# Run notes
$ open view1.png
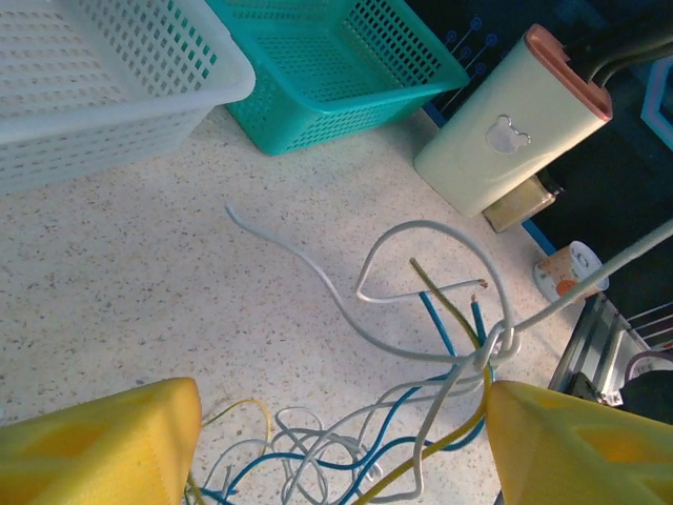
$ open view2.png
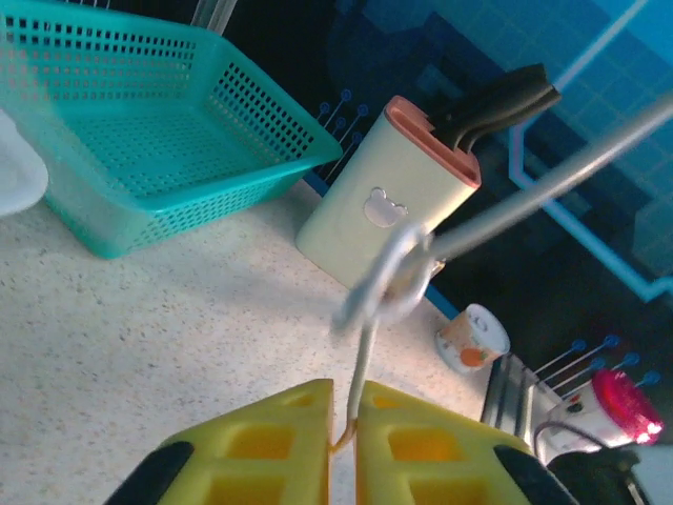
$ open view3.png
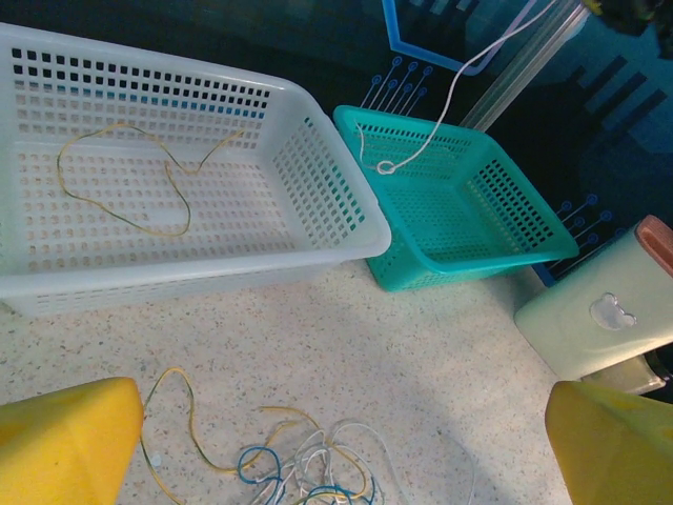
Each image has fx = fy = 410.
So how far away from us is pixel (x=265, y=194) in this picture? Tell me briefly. Depth: 510 millimetres.
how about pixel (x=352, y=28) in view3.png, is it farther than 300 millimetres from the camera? Yep.
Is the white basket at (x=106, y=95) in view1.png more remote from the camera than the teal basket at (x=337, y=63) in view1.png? Nope.
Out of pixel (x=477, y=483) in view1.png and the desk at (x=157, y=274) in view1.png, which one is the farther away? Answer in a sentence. Pixel (x=477, y=483) in view1.png, it's more distant.
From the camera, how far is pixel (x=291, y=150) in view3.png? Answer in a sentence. The camera is 511 millimetres from pixel (x=291, y=150) in view3.png.
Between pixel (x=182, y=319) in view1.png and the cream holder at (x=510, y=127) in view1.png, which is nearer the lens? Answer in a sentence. The closer one is pixel (x=182, y=319) in view1.png.
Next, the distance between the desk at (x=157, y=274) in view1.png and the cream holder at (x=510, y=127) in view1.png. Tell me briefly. Straight line: 407 millimetres.
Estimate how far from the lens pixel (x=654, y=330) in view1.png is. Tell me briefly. Looks like 635 millimetres.
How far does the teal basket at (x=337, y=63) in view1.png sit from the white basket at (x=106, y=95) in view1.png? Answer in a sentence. I'd say 346 millimetres.
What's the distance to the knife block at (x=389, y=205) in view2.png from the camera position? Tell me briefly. 452 millimetres.
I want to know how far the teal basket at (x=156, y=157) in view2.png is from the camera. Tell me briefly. Maybe 479 millimetres.
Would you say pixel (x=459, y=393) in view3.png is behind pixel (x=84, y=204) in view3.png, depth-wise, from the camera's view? Yep.
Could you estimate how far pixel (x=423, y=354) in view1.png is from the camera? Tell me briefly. Somewhere near 396 millimetres.
